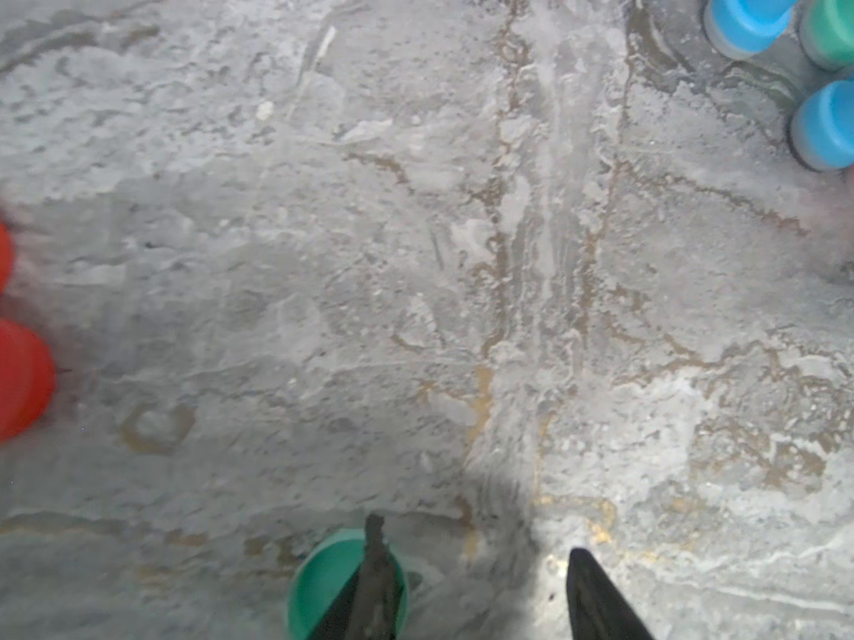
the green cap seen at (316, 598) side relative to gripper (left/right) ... Left.
